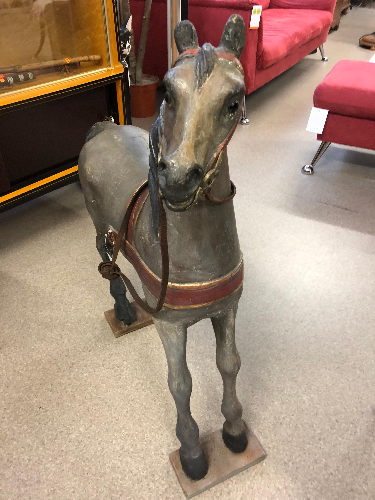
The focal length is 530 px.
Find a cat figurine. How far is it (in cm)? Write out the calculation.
Position in the image: (125, 43)
Edges: (129, 14), (129, 84)
Apparent size = 84 - 14 = 70 px
Actual size ~ 25.4 cm
Depth = focal length * actual size / apparent size = 530 * 25.4 / 70 = 192.3 cm
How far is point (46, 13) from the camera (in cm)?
178.7
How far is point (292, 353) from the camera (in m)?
1.467
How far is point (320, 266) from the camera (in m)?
1.798
